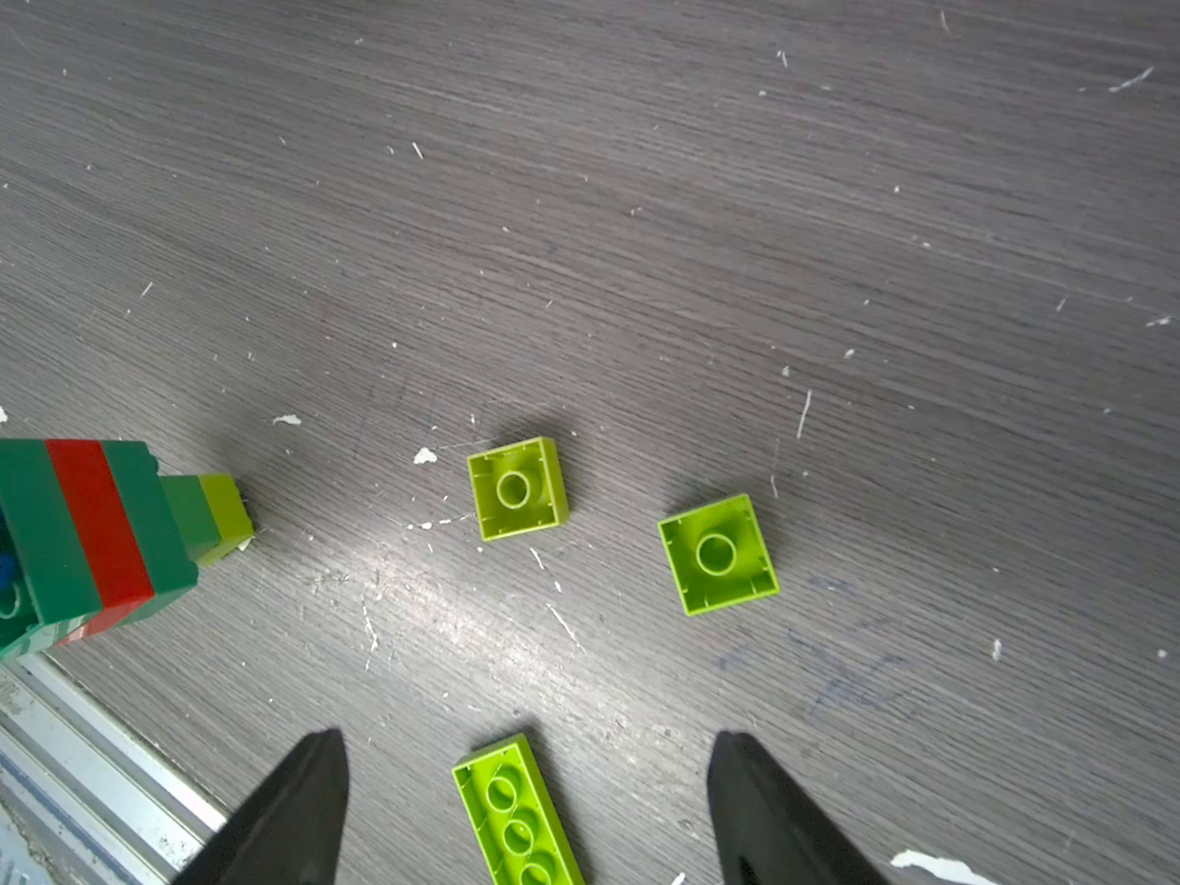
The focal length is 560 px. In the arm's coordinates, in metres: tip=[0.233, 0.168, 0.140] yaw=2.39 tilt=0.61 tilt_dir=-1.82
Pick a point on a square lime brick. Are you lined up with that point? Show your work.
Square lime brick: at (715, 548)
Where the gripper would land if lowered straight down: (649, 601)
Error right in the image ≈ 0.026 m
Error up in the image ≈ 0.022 m
Image right, in the arm's axes = (cos(yaw), sin(yaw)) = (cos(2.39), sin(2.39)) = (-0.731, 0.683)
Image up, in the arm's axes = (-sin(yaw), cos(yaw)) = (-0.683, -0.731)
Move = error right * image right + error up * image up = 0.026 * (-0.731, 0.683) + 0.022 * (-0.683, -0.731) = (-0.034, 0.002) m
New position = tip + move = (0.233, 0.168) + (-0.034, 0.002) = (0.199, 0.170) m
Length of the move = sqrt((-0.034)^2 + 0.002^2) = 0.034 m
Lined up (within 0.02 m)? 0.034 >= 0.02, so no
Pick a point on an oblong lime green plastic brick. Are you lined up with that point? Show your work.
Oblong lime green plastic brick: at (520, 833)
Where the gripper would land if lowered straight down: (649, 601)
Error right in the image ≈ -0.050 m
Error up in the image ≈ -0.088 m
Image right, in the arm's axes = (cos(yaw), sin(yaw)) = (cos(2.39), sin(2.39)) = (-0.731, 0.683)
Image up, in the arm's axes = (-sin(yaw), cos(yaw)) = (-0.683, -0.731)
Move = error right * image right + error up * image up = -0.050 * (-0.731, 0.683) + (-0.088) * (-0.683, -0.731) = (0.097, 0.030) m
New position = tip + move = (0.233, 0.168) + (0.097, 0.030) = (0.330, 0.198) m
Length of the move = sqrt(0.097^2 + 0.030^2) = 0.102 m
Lined up (within 0.02 m)? 0.102 >= 0.02, so no
